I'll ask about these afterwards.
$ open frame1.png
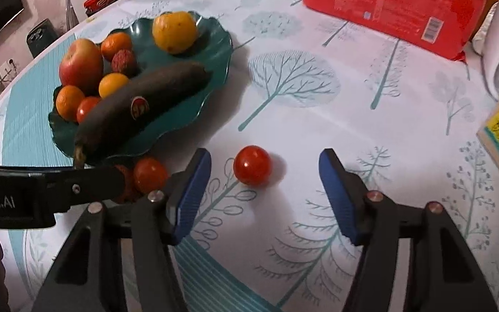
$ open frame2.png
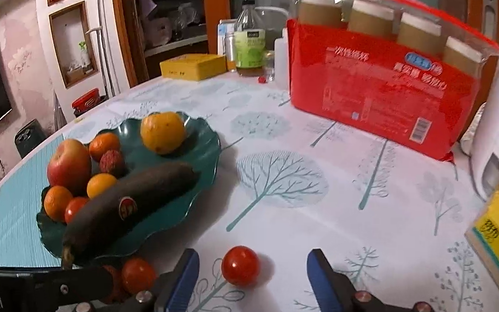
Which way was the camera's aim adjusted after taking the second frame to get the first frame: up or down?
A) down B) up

A

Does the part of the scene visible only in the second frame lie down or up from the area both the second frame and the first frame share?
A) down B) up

B

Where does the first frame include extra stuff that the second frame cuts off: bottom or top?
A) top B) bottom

B

